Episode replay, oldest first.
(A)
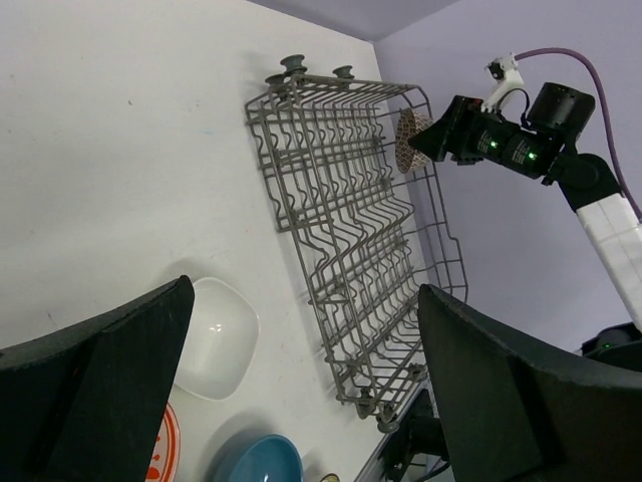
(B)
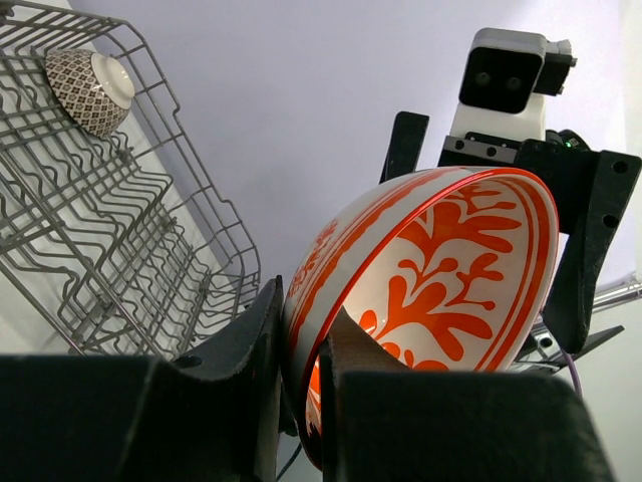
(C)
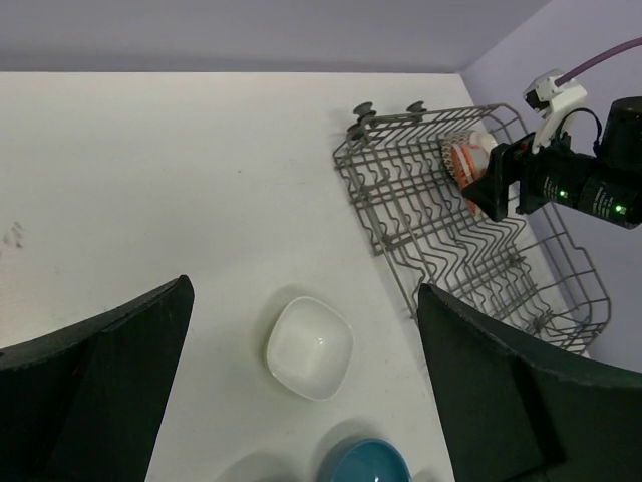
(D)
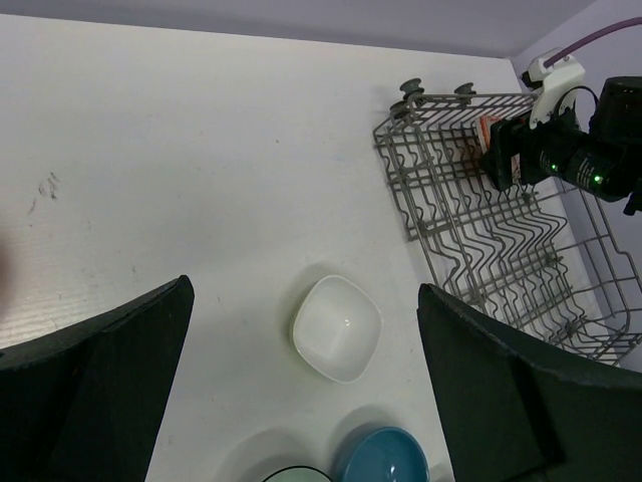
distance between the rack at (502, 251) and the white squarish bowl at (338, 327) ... 35.0 centimetres
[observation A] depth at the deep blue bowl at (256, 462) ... 42.4 centimetres
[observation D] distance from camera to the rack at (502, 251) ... 65.1 centimetres
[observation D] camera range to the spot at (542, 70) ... 43.0 centimetres
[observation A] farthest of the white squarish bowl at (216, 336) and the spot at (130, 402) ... The white squarish bowl at (216, 336)
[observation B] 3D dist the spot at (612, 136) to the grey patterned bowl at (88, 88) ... 92.1 centimetres
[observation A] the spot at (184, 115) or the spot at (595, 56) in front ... The spot at (184, 115)
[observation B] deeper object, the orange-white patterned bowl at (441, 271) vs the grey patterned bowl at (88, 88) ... The grey patterned bowl
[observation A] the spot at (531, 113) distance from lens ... 51.4 centimetres
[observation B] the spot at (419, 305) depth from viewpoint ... 16.8 centimetres
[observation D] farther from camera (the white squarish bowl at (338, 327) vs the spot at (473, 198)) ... The spot at (473, 198)
